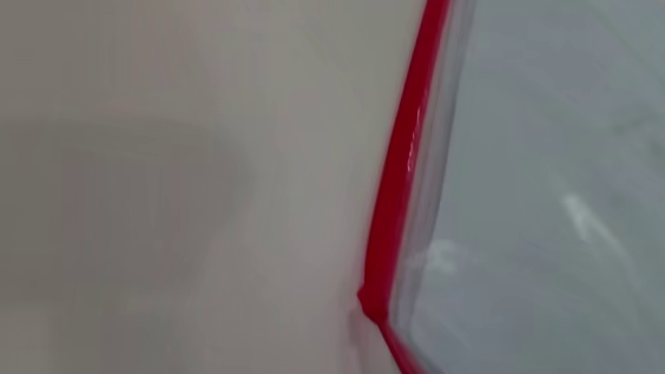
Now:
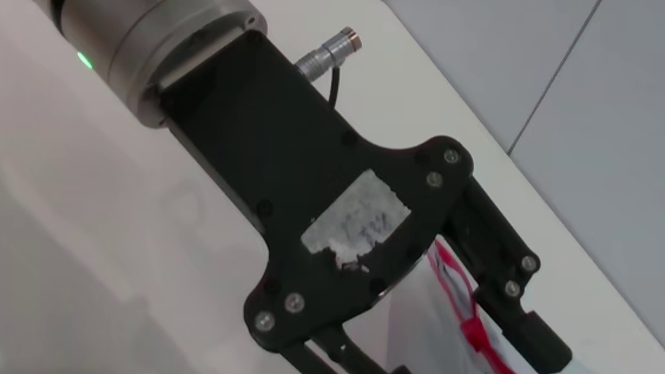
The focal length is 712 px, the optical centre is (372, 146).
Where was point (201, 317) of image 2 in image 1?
out of view
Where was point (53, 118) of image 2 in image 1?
out of view
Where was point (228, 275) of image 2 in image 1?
out of view
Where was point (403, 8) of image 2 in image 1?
out of view
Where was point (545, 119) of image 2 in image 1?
out of view
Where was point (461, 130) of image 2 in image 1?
out of view
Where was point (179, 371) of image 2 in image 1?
out of view
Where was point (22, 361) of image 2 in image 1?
out of view
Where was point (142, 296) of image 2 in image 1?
out of view
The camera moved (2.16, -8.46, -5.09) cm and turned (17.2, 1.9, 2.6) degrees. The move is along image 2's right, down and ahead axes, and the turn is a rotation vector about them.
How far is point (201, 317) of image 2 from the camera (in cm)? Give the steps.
Same point in image 1: out of view, so can't triangulate
Depth ≈ 35.4 cm
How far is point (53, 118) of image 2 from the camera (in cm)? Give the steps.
Same point in image 1: out of view, so can't triangulate
Depth ≈ 43.2 cm
